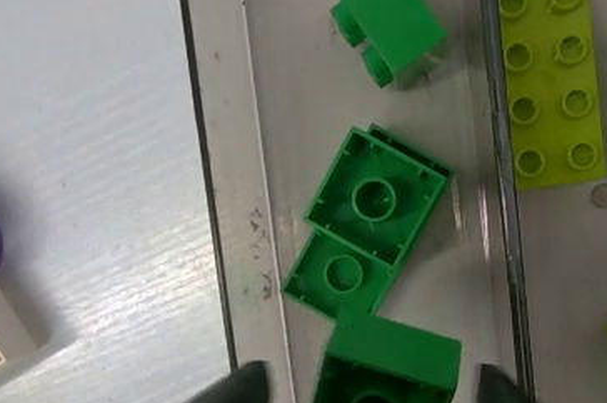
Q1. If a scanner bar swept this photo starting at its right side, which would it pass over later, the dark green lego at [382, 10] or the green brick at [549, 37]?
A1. the dark green lego

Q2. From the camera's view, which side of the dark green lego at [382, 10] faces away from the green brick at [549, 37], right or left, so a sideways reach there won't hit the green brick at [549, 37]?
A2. left

